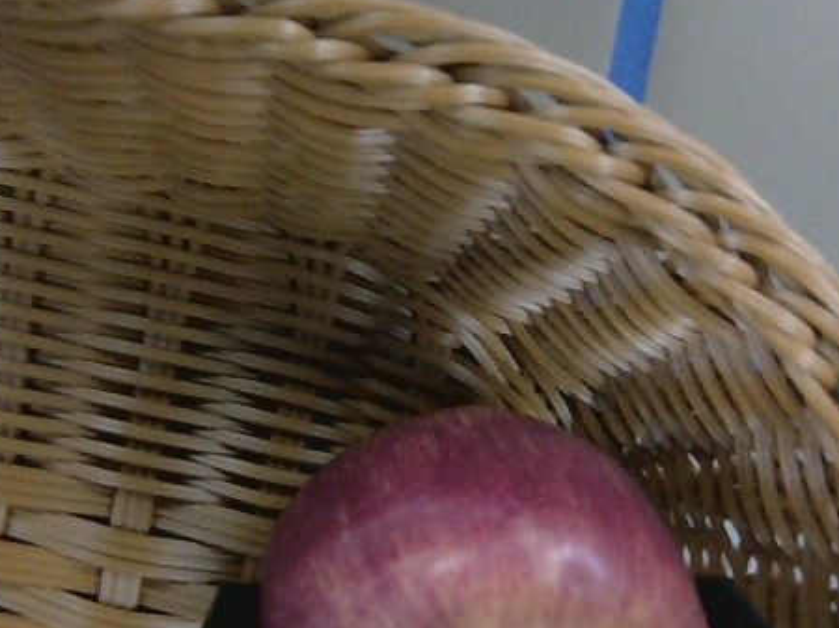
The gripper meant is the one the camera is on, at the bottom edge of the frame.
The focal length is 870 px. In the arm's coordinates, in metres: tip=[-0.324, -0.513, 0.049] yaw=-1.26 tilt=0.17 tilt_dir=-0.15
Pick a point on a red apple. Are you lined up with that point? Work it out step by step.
Red apple: at (481, 591)
Where the gripper would land: (472, 615)
Gap right in the image: about -0.004 m
Gap up in the image: about 0.015 m
Image right, in the arm's axes = (cos(yaw), sin(yaw)) = (cos(-1.26), sin(-1.26)) = (0.306, -0.952)
Image up, in the arm's axes = (-sin(yaw), cos(yaw)) = (0.952, 0.306)
Move = gap right * image right + gap up * image up = -0.004 * (0.306, -0.952) + 0.015 * (0.952, 0.306) = (0.013, 0.008) m
New position = tip + move = (-0.324, -0.513) + (0.013, 0.008) = (-0.311, -0.505) m
Distance to move = sqrt(0.013^2 + 0.008^2) = 0.015 m
Lined up (within 0.02 m)? 0.015 < 0.02, so yes
